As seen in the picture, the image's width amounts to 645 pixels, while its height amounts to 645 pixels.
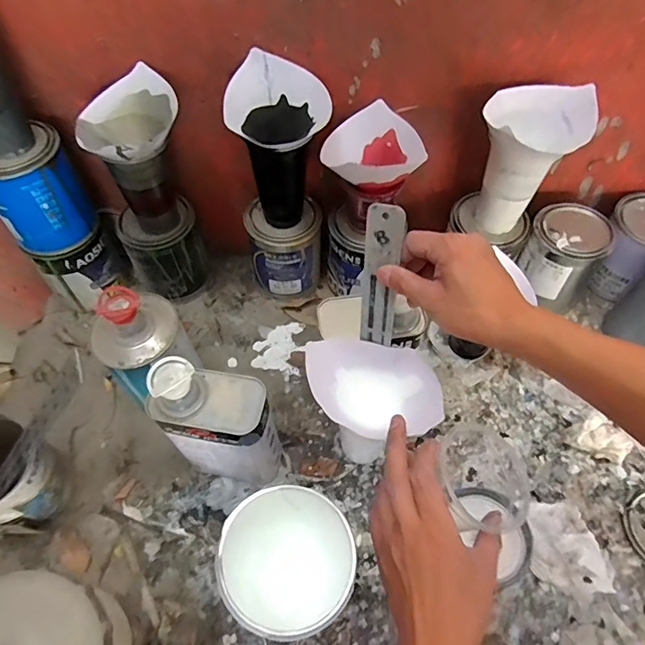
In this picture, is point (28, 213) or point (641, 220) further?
point (641, 220)

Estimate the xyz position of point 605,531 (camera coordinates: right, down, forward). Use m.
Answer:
(0.330, 0.244, 0.562)

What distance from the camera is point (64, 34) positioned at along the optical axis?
51.7 centimetres

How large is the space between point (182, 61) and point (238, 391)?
1.227 ft

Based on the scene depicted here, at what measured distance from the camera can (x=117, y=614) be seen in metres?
0.355

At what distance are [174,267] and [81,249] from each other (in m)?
0.124

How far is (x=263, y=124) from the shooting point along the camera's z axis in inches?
22.85

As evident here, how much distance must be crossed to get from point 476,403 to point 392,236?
13.58 inches

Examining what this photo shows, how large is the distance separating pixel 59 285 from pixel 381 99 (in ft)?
1.676

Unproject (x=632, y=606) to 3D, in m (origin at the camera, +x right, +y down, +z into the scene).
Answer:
(0.337, 0.309, 0.524)

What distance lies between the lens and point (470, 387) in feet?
2.193

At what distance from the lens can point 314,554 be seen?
449 millimetres

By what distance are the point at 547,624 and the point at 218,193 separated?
0.675 m

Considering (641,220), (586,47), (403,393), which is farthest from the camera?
(641,220)

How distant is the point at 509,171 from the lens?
558mm

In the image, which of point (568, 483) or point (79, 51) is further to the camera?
point (568, 483)

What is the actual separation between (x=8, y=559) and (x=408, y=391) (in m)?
0.510

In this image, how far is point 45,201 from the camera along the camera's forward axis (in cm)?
58.0

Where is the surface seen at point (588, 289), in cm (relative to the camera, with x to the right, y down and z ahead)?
(42.1, -5.2, 76.3)

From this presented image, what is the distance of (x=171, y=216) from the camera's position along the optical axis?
0.653 meters

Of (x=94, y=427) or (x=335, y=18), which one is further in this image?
(x=94, y=427)

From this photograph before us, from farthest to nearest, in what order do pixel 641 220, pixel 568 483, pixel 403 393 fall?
pixel 641 220, pixel 568 483, pixel 403 393

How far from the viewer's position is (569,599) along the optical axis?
1.721 ft
